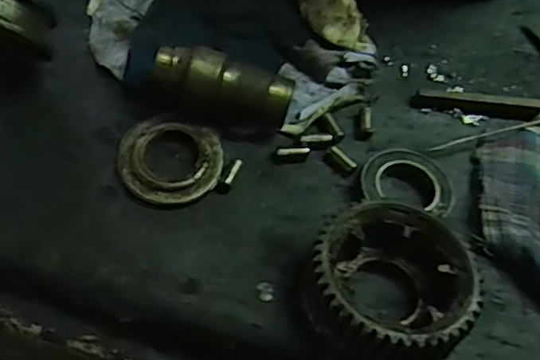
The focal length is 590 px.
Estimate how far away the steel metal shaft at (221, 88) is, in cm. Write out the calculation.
Edges: (153, 62), (286, 112)
Real span ~ 7.0 cm
Span in pixels = sqrt((286 - 153)**2 + (112 - 62)**2) = 142 px
Distance from the camera = focal length * real span / span in pixels = 590 * 7.0 / 142 = 29.1 cm
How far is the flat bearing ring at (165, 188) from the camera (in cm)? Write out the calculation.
Edges: (117, 161), (224, 161)
Real span ~ 5.2 cm
Span in pixels = 224 - 117 = 107 px
Distance from the camera = focal length * real span / span in pixels = 590 * 5.2 / 107 = 28.7 cm
